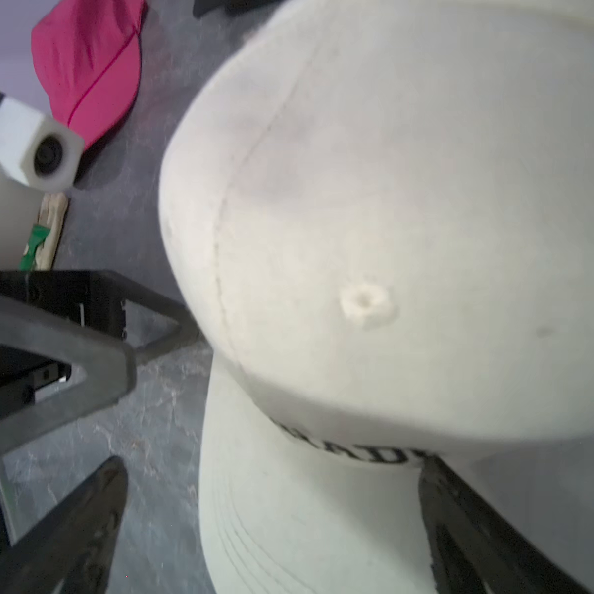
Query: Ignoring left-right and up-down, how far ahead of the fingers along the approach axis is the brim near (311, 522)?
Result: 24 millimetres
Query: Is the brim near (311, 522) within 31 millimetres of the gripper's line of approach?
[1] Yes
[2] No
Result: 2
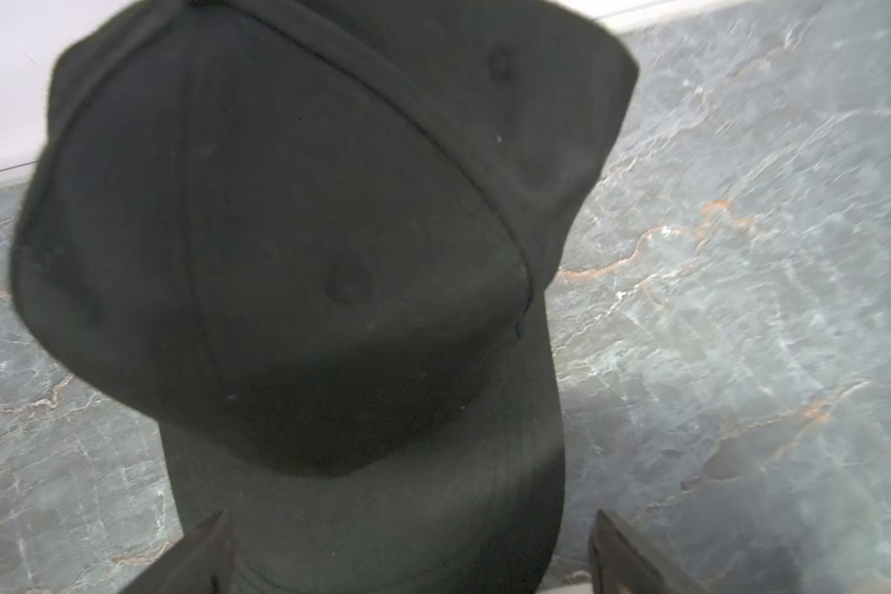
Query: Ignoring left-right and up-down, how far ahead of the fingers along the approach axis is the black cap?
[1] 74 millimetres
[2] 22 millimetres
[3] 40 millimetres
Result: 2
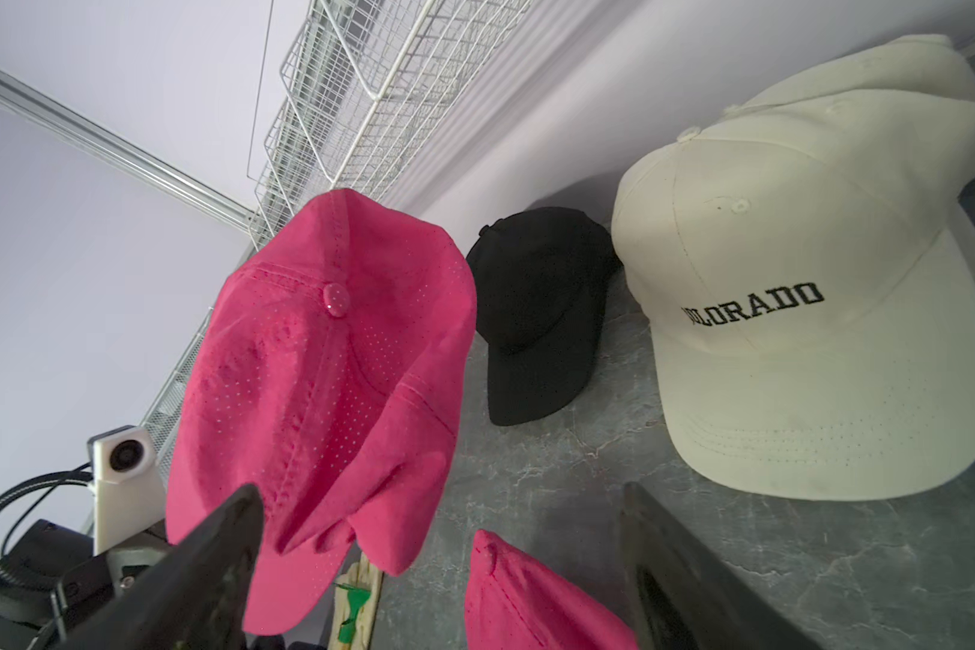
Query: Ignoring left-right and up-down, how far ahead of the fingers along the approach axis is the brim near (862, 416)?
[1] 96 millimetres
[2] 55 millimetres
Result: 1
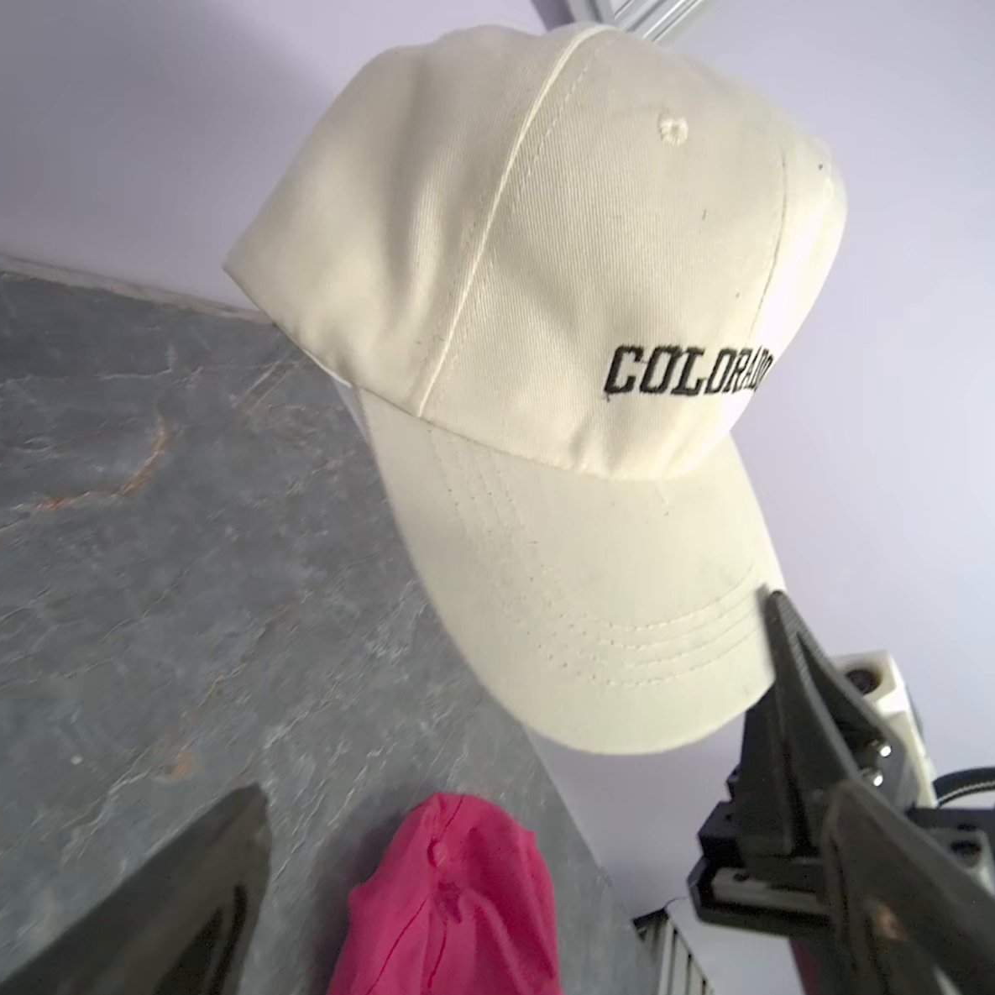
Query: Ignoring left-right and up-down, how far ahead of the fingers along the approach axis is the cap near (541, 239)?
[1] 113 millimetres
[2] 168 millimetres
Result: 1
